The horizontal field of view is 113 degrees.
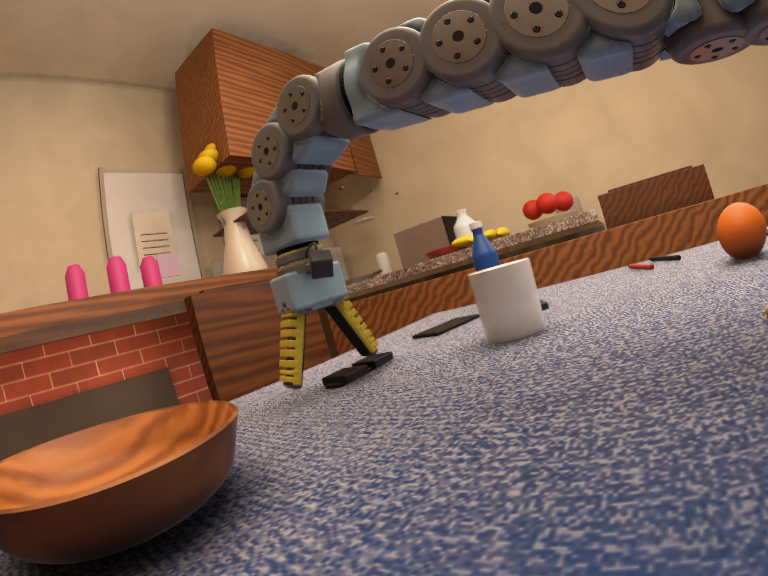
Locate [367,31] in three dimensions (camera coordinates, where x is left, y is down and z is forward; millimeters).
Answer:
(128, -1996, 2572)

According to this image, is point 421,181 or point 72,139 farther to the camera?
point 421,181

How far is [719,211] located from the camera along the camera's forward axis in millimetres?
782

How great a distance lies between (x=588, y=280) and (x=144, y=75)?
3011 millimetres

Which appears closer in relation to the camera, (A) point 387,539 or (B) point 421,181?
(A) point 387,539

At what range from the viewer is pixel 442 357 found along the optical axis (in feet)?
1.66

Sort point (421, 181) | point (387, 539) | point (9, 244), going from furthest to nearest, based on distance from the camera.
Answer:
point (421, 181), point (9, 244), point (387, 539)

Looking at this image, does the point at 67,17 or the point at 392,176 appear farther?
the point at 392,176

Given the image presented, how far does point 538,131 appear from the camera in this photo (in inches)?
98.59

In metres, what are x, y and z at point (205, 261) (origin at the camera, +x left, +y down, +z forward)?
(1.254, -0.186, 2.533)

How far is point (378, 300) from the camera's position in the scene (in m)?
1.46

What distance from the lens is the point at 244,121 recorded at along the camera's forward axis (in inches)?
78.07

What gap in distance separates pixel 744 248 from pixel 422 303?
1.05m

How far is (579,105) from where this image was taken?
2.30m

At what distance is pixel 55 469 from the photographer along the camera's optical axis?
0.718 feet

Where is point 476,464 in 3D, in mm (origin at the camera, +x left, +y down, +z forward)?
(-50, 95, 191)

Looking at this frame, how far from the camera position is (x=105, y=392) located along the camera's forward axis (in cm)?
127.7

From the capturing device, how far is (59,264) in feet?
5.50

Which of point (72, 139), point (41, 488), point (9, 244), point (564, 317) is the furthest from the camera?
point (72, 139)

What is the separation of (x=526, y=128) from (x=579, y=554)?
2.92m

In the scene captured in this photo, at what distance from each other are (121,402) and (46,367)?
14.16 inches

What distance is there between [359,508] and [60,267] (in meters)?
2.38

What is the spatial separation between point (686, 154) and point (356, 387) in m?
2.73
